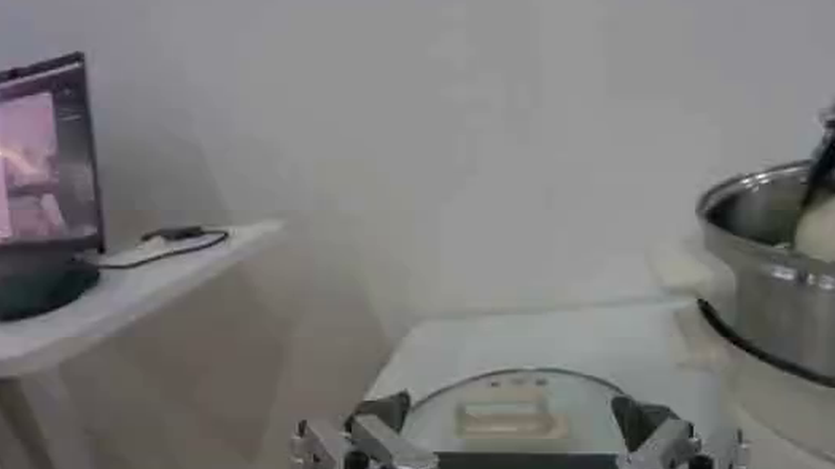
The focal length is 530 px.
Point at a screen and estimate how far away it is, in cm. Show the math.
Position in the image: (38, 156)
Edge pixels: (41, 63), (43, 249)
Apparent span = √((43 - 41)² + (249 - 63)²) = 186 px
Real span ≈ 25.9 cm
Depth = focal length · real span / apparent span = 530 · 25.9 / 186 = 73.8 cm
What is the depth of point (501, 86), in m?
0.698
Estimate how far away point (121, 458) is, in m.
1.180
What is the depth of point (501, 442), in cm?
49.3
